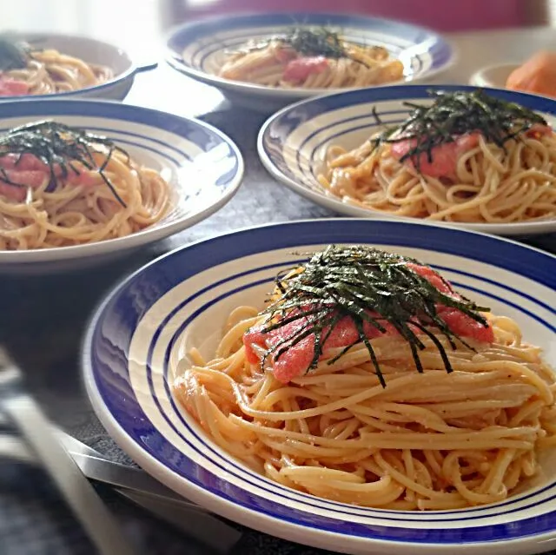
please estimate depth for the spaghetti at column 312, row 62 About 97.0 centimetres.
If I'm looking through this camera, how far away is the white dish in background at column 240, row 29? 110.6 centimetres.
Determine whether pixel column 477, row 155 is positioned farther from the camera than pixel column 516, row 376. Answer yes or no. yes
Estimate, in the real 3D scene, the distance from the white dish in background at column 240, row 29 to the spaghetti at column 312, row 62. Straight line: 16.0 centimetres.
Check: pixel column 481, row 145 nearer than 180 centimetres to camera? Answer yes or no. yes
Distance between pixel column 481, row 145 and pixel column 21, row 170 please Somewhere around 29.9 centimetres.
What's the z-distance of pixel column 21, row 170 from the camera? It's about 71.7 centimetres away.
